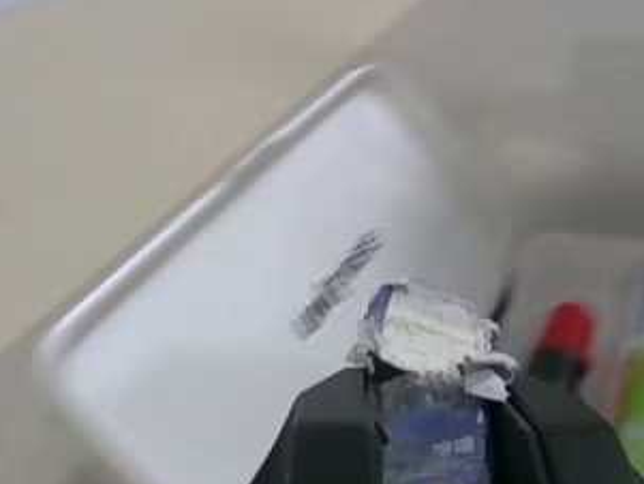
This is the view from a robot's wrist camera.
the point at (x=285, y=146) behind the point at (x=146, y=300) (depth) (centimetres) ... 5.5
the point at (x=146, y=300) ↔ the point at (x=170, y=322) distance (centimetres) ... 0.8
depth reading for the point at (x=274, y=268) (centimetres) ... 23.7
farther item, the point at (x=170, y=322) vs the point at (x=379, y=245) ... point at (x=379, y=245)
